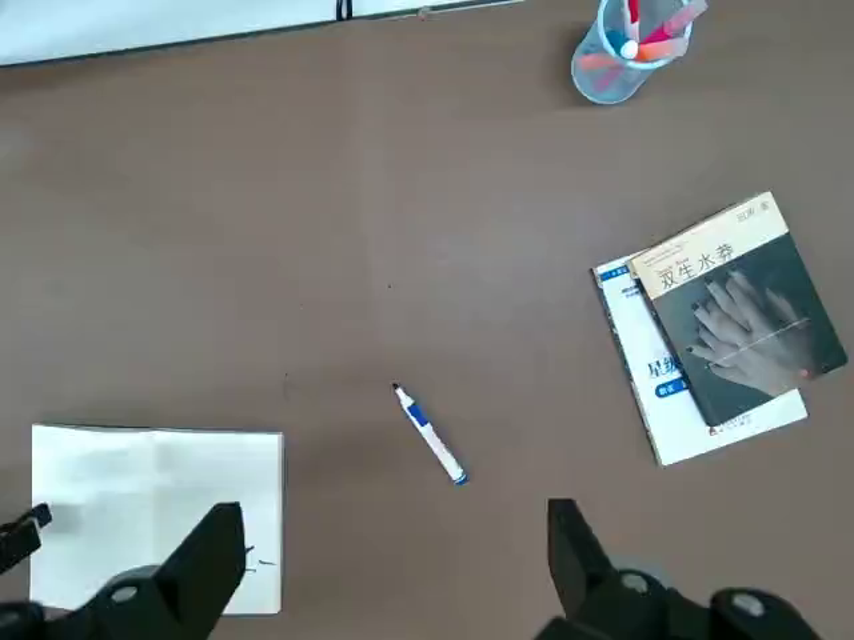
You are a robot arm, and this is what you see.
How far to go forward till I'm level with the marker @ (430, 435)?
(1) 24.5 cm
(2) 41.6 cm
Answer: 2
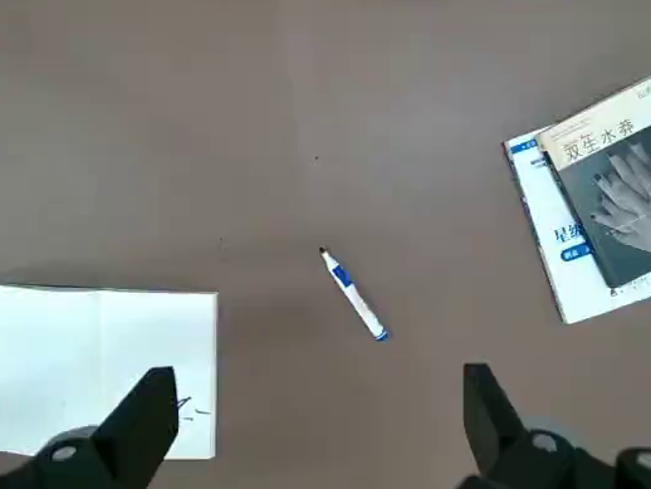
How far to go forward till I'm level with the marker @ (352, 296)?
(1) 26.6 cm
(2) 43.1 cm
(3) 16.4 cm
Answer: 2
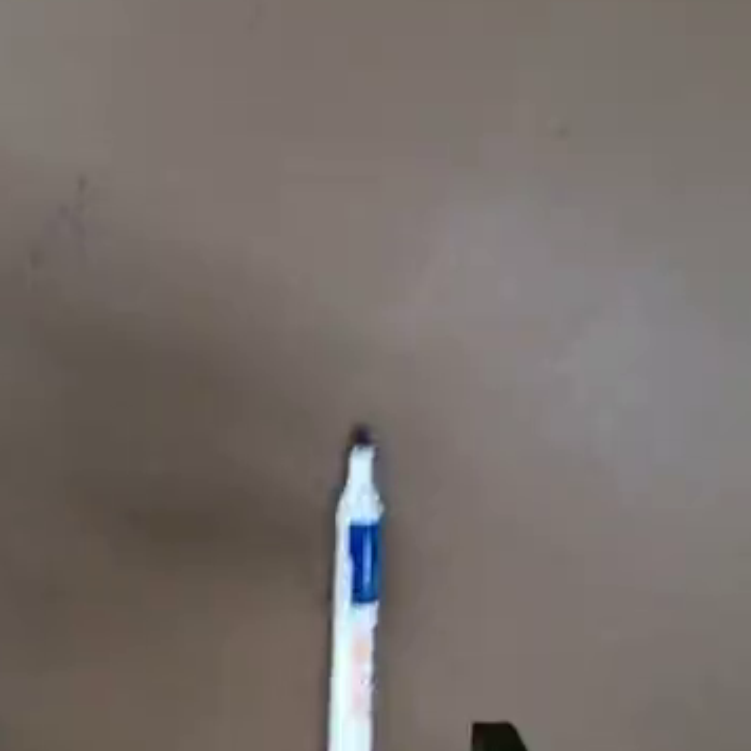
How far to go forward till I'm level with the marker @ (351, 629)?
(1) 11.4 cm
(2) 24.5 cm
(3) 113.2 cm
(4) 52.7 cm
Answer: 1
